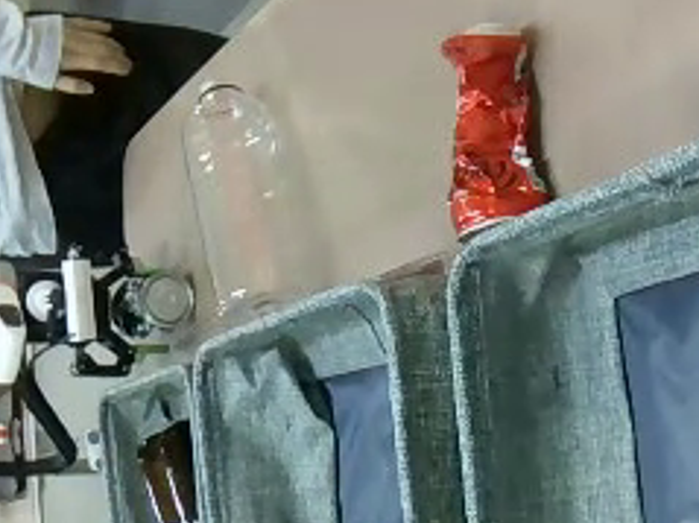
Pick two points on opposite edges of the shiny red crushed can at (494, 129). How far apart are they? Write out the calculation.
Real size ≈ 4.6 cm
Opposite edges: (457, 135), (535, 123)
Apparent size = √((535 - 457)² + (135 - 123)²) = 79 px
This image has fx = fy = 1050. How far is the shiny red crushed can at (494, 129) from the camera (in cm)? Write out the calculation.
Depth = focal length · real size / apparent size = 1050 · 4.6 / 79 = 61.1 cm
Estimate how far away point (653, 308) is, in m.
0.509
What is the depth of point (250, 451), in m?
0.826
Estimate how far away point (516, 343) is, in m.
0.546
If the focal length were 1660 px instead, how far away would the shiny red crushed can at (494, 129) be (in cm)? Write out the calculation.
Depth = focal length · real size / apparent size = 1660 · 4.6 / 79 = 96.7 cm
